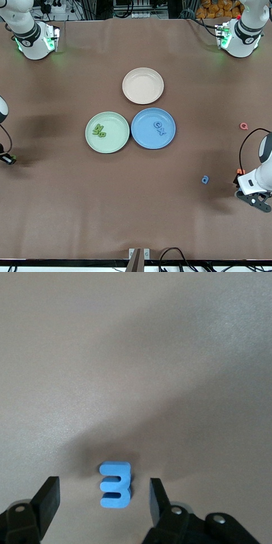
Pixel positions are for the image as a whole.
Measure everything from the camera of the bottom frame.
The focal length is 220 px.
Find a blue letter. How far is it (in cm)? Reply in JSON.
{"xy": [116, 484], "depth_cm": 17.4}
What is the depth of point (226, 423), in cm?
16.8
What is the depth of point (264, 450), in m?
0.168
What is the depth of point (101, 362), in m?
0.170
